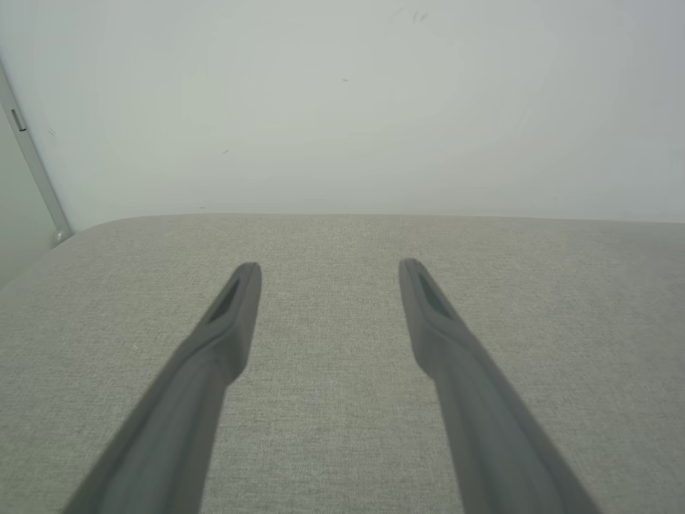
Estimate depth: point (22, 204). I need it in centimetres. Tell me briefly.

Estimated at 60.4 cm.

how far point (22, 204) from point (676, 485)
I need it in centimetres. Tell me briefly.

Looks like 89.3 cm.

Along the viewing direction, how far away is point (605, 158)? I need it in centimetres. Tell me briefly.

It's about 62.0 cm away.

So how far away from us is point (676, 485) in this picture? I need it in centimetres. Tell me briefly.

It's roughly 19.8 cm from the lens.

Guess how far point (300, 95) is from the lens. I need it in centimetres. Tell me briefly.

It's about 56.9 cm away.

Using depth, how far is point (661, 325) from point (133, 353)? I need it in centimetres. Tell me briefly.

It's about 44.3 cm.

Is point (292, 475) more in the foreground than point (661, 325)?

yes

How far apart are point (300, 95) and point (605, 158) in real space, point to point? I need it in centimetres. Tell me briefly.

Estimated: 55.8 cm.

